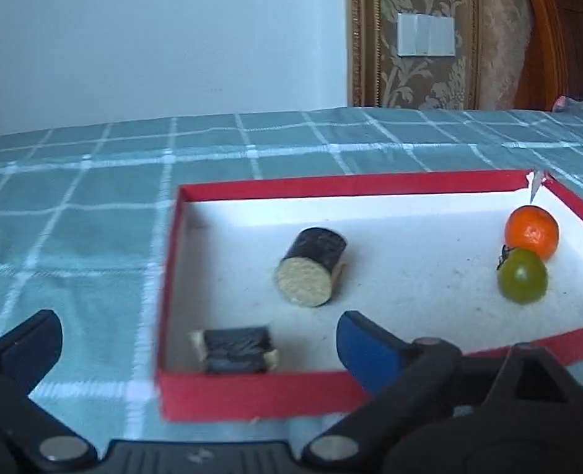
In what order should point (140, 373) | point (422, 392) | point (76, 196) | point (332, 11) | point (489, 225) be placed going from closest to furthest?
point (422, 392), point (140, 373), point (489, 225), point (76, 196), point (332, 11)

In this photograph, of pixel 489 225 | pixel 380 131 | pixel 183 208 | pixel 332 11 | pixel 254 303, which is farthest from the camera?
pixel 332 11

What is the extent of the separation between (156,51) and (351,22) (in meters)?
0.374

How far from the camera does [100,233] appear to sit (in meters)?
0.338

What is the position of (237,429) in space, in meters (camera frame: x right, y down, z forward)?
(-0.021, 0.086, 0.193)

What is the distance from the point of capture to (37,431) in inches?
2.37

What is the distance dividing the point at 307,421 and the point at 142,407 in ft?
0.253

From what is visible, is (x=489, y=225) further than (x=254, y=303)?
Yes

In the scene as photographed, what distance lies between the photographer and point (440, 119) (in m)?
0.653

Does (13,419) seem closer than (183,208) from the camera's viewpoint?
Yes

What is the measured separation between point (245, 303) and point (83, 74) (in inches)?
25.64

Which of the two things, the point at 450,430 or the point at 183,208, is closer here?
the point at 450,430

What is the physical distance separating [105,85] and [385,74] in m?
0.561

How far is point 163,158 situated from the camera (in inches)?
18.89

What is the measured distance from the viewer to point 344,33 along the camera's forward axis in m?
0.835

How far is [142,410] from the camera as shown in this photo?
19.8cm

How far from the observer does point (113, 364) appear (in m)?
0.222

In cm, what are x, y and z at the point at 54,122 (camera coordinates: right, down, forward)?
(-42.1, -20.6, 73.4)

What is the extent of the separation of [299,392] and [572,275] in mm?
239

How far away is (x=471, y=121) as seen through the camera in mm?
649

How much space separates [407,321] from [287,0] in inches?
29.95

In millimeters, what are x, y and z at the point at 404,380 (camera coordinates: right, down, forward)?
(23, 28, 87)

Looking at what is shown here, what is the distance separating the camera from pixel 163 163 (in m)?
0.474
